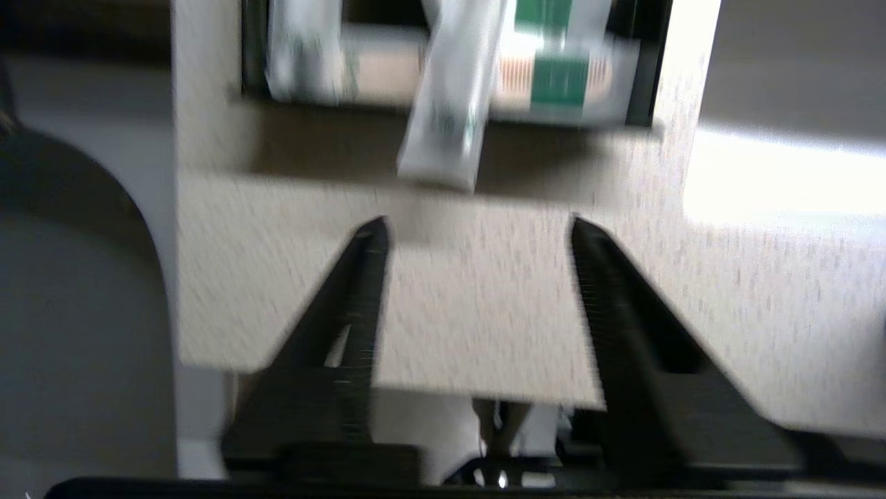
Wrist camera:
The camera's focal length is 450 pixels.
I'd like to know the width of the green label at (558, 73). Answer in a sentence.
The true width of the green label at (558, 73) is 1.1 inches.

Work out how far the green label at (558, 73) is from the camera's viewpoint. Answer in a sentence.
The green label at (558, 73) lies at roughly 9.3 inches from the camera.

